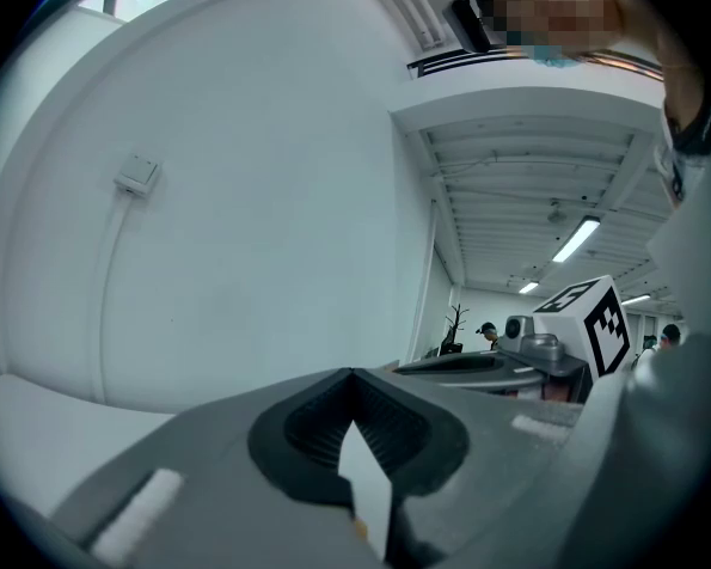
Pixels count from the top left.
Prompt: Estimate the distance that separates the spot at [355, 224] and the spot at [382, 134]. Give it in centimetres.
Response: Looks like 66.3 centimetres.

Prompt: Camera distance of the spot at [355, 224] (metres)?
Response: It's about 0.773 metres away.

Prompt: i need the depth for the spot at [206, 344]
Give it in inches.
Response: 13.9 inches from the camera.

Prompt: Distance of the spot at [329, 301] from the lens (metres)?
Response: 0.689 metres.

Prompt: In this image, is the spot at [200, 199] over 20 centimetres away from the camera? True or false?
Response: true

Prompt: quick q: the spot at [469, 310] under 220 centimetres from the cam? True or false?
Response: false

